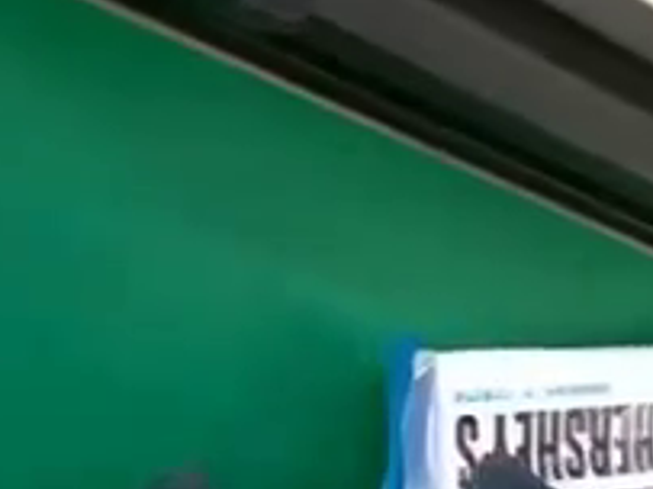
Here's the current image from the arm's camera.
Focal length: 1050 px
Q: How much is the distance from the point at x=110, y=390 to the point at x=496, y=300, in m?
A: approx. 0.049 metres
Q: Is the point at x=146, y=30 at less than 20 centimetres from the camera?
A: yes
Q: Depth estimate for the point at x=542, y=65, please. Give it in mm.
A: approx. 117 millimetres
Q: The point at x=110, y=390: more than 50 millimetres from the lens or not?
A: yes
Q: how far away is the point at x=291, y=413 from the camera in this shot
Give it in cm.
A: approx. 11.5 centimetres
